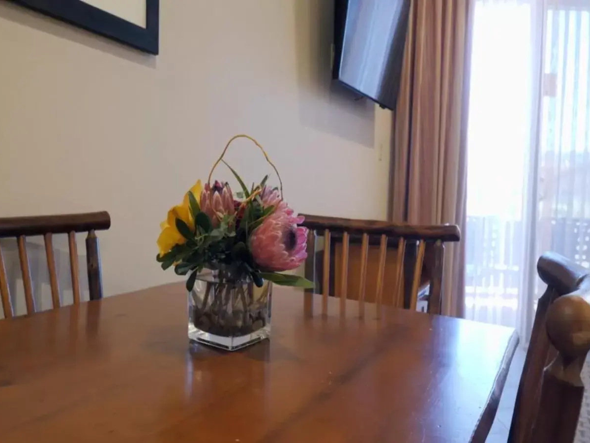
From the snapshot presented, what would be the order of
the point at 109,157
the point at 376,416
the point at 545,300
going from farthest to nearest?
the point at 109,157
the point at 545,300
the point at 376,416

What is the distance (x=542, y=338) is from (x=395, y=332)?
11.1 inches

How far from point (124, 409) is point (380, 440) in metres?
0.28

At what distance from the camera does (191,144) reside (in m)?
1.52

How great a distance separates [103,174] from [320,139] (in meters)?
1.26

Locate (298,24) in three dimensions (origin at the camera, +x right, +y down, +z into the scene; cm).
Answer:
(1, -82, 208)

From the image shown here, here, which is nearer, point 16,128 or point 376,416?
point 376,416

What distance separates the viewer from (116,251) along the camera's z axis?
130 cm

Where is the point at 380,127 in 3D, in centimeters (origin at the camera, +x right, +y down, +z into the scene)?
(54, -59, 314)

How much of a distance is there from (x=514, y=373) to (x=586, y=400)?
43 cm

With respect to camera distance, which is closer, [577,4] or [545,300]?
[545,300]

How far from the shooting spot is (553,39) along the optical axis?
3.17 meters

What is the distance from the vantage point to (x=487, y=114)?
3.28 meters

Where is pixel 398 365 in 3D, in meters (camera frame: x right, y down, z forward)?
(0.15, 0.21, 0.72)

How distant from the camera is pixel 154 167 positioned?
139 centimetres

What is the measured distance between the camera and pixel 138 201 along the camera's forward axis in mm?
1349

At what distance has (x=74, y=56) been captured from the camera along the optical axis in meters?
1.15

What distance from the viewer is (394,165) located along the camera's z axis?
10.9 feet

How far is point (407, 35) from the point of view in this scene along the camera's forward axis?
3.18 m

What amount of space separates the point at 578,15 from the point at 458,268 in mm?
1769

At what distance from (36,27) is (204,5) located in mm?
605

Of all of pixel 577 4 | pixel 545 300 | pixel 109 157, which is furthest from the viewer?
pixel 577 4

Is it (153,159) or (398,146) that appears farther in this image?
(398,146)
